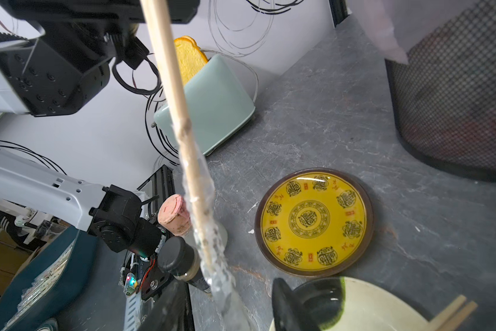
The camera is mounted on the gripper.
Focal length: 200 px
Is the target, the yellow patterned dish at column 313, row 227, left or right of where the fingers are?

right

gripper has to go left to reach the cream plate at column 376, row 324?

no

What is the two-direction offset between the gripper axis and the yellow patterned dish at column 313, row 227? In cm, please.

right by 11.3; down by 8.5

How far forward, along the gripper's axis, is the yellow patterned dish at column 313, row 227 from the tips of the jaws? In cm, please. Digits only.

14.4

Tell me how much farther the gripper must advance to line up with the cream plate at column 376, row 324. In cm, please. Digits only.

4.1

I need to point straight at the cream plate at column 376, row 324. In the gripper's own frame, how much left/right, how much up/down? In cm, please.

right by 13.4; down by 10.2

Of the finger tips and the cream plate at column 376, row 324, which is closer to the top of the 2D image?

the finger tips

